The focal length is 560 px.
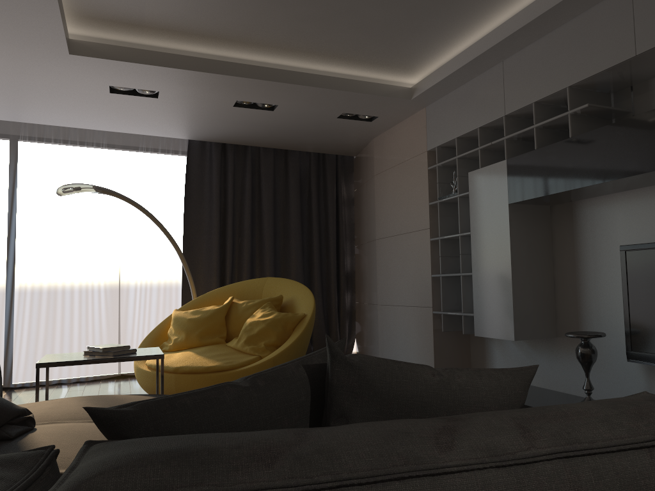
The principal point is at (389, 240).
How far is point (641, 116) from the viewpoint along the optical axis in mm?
2969

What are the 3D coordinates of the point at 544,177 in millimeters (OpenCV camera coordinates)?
(1007, -405, 3647)

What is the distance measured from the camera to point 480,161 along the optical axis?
4.31 meters

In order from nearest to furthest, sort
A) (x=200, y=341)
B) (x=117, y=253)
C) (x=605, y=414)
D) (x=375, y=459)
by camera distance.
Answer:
(x=375, y=459) < (x=605, y=414) < (x=200, y=341) < (x=117, y=253)

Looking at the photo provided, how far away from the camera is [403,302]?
543 centimetres

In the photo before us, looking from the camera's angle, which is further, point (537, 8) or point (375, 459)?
point (537, 8)

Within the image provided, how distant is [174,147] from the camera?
6395 millimetres

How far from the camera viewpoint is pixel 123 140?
20.0 ft

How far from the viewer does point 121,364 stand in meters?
5.92

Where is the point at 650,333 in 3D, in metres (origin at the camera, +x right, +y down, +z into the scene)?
(1.49, 0.53, 3.20)

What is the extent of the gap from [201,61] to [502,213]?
96.9 inches

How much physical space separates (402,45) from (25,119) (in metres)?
3.55

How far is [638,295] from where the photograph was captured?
3277 mm

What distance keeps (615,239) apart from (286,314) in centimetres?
243

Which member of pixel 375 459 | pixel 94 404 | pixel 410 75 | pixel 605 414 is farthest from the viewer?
pixel 410 75

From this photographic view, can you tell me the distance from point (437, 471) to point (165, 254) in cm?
606

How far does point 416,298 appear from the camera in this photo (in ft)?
17.1

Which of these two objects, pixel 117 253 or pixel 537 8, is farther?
pixel 117 253

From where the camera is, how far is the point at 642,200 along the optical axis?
11.2ft

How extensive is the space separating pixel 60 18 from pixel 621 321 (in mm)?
3832

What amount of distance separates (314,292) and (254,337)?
252 cm

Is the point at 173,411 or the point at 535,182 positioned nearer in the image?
the point at 173,411

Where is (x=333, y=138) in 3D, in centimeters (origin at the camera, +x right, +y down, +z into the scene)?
(-60, -110, 608)
